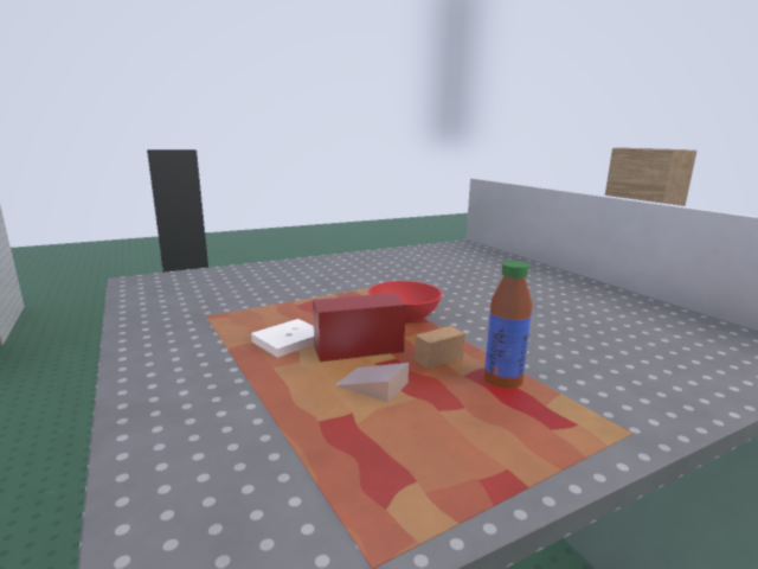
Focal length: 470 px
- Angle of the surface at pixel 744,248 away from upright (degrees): 0
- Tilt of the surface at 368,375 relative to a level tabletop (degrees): 20
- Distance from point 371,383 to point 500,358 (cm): 16.0
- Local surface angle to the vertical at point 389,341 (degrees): 0
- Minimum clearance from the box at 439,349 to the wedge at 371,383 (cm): 4.5
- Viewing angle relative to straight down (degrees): 72
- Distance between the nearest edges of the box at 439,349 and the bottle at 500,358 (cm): 4.4
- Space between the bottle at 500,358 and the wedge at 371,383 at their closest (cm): 10.0
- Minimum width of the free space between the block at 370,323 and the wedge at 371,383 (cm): 2.8
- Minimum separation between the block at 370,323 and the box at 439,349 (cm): 2.8
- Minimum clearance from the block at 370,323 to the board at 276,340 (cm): 0.6
